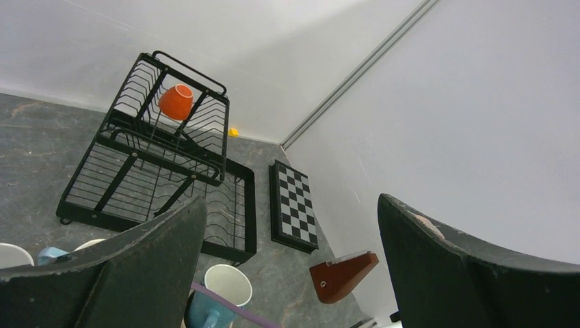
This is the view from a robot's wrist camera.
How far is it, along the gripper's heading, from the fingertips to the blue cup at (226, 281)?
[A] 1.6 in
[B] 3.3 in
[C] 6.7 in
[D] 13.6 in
B
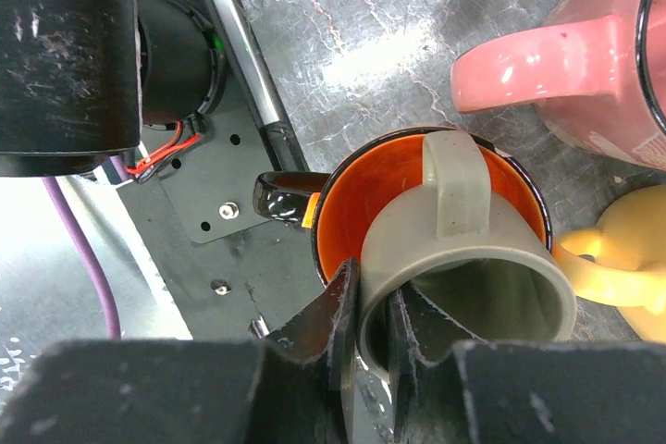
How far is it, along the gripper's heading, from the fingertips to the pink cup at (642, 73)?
0.4 in.
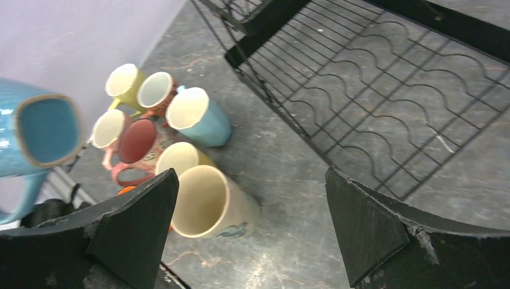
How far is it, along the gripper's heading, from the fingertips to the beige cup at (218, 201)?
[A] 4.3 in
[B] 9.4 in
A
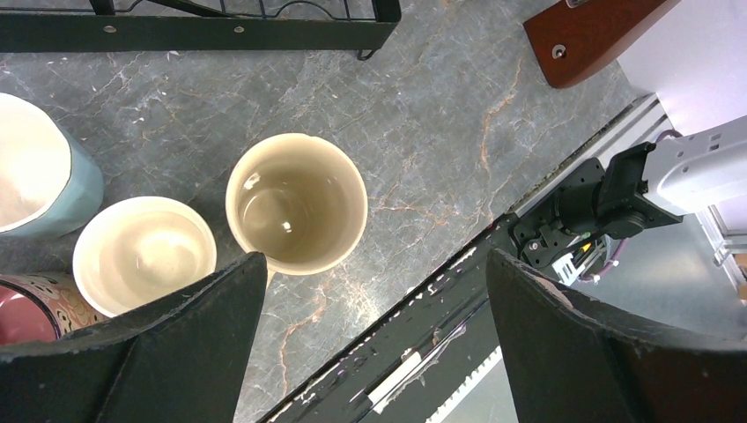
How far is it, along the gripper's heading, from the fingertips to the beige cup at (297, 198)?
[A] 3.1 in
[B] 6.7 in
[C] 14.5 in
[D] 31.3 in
B
